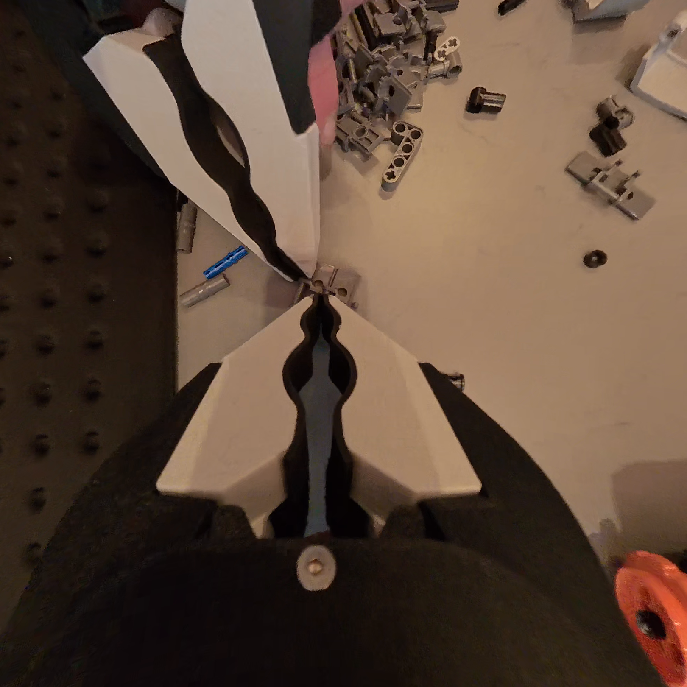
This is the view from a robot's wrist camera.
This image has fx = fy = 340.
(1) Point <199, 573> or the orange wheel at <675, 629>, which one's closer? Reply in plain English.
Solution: Pretty sure it's point <199, 573>.
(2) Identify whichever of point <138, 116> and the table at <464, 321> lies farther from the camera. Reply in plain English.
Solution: My answer is the table at <464, 321>.
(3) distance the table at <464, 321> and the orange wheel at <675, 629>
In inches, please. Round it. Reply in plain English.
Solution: Straight line: 5 inches.
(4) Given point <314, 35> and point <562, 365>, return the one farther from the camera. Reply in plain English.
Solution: Point <562, 365>.
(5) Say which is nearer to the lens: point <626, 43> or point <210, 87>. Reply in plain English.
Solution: Point <210, 87> sits closer.
